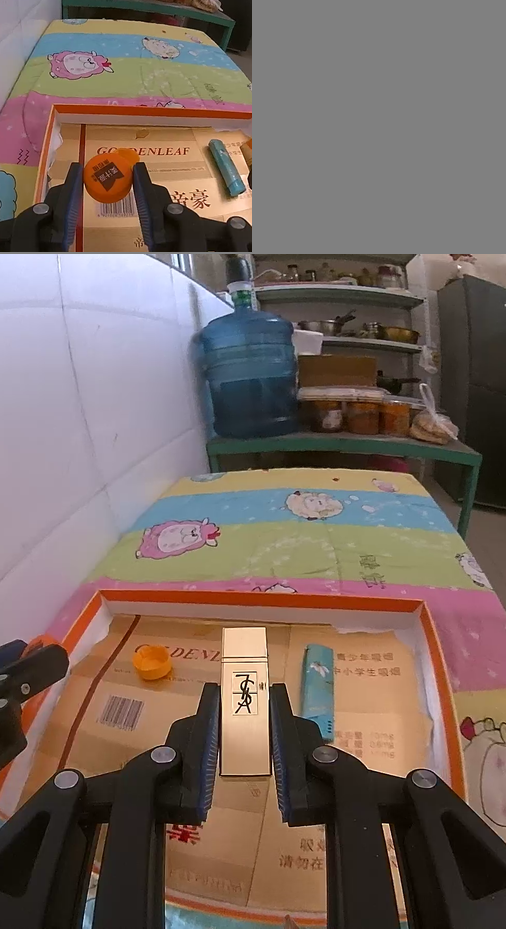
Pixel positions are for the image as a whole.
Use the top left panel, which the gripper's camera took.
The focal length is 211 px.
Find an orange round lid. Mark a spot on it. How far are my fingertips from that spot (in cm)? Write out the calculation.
Where the fingertips would meet: pixel (108, 169), depth ≈ 13.1 cm
Orange round lid: pixel (108, 180), depth ≈ 11.7 cm
Ahead = object depth - fingertip depth = 11.7 - 13.1 = -1.4 cm
Right of the fingertips ≈ 0.0 cm
Down from the fingertips ≈ 0.3 cm
Distance = √(ahead² + right² + down²) = √((-1.4)² + 0.0² + 0.3²) = 1.4 cm
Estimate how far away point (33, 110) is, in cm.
28.0
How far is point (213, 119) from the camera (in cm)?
27.3
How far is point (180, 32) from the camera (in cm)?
58.0
